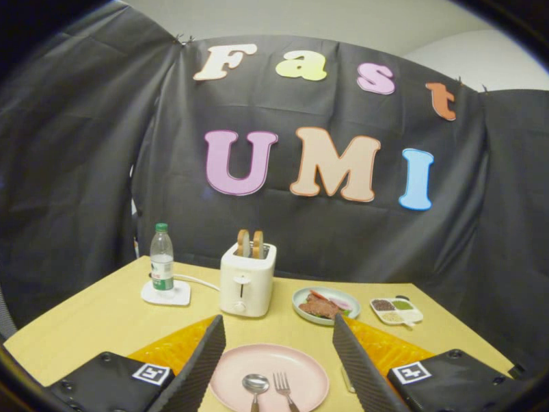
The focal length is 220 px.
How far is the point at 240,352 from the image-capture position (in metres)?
0.328

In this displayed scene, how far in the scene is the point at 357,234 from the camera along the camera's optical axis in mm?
883

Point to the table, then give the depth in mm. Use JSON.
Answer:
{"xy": [117, 317], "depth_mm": 370}

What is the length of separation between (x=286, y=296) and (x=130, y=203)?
33.86 inches

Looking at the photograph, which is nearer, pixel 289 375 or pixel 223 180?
pixel 289 375

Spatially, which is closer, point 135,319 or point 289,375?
point 289,375

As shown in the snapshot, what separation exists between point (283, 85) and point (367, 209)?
2.329ft

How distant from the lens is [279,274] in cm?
91.3

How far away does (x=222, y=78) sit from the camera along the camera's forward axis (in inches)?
33.87

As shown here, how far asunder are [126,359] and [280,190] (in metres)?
0.849

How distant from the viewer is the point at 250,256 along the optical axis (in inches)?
23.12

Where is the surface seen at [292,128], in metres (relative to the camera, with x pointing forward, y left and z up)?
(0.858, -0.070, 0.364)

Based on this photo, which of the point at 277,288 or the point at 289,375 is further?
the point at 277,288

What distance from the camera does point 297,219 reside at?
0.897 meters

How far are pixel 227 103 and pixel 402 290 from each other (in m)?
1.151

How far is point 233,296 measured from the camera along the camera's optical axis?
48.7 centimetres

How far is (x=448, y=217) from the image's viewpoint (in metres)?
0.800

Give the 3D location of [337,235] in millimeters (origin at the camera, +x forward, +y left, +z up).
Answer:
(890, -259, -134)
